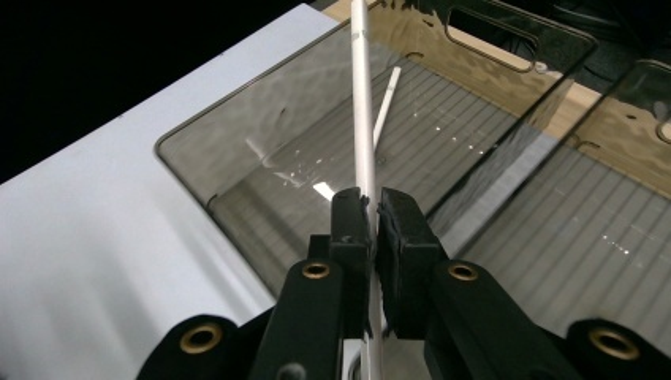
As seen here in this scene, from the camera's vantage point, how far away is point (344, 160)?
286 mm

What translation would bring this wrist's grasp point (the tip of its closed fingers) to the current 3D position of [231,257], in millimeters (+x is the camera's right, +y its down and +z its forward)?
(-84, 41, 140)

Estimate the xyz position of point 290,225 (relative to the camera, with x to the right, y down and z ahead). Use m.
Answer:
(-0.033, 0.026, 0.261)

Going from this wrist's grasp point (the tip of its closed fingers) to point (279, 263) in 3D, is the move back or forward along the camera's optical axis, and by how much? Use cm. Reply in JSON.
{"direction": "forward", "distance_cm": 13.3}

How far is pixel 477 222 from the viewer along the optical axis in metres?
0.244

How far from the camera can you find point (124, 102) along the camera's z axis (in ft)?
1.208

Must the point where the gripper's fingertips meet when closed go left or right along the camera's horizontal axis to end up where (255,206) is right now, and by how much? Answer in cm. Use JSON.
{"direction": "left", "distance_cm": 7.2}

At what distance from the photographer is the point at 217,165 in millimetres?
262

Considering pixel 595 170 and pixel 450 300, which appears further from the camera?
pixel 595 170

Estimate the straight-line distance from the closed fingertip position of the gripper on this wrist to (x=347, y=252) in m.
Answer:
0.038

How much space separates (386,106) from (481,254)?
150mm

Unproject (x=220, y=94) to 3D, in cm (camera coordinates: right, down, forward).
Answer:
(-11.5, -9.8, 34.8)

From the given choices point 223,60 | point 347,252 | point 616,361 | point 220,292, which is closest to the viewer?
point 616,361

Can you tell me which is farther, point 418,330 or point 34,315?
point 34,315

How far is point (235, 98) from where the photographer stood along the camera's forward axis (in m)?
0.236

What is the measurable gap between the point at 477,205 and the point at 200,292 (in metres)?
0.209

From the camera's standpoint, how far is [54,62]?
33.8 centimetres

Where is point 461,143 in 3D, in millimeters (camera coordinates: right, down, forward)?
(105, -40, 284)

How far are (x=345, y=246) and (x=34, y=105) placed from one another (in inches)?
16.24

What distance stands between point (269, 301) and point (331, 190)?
95 mm

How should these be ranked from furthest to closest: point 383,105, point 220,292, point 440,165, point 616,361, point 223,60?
point 223,60, point 383,105, point 440,165, point 220,292, point 616,361

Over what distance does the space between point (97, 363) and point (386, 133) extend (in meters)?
0.269

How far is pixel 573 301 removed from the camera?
21.1 cm

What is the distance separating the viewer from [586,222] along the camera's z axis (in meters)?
0.236

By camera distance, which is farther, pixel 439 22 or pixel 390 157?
pixel 439 22

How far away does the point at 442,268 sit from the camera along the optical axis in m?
0.071

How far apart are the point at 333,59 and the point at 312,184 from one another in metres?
0.104
